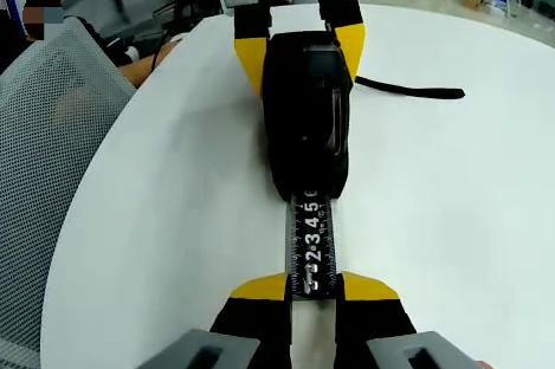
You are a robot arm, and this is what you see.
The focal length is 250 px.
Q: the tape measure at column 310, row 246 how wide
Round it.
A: 2 cm
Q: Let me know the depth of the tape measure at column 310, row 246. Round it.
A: 13 cm
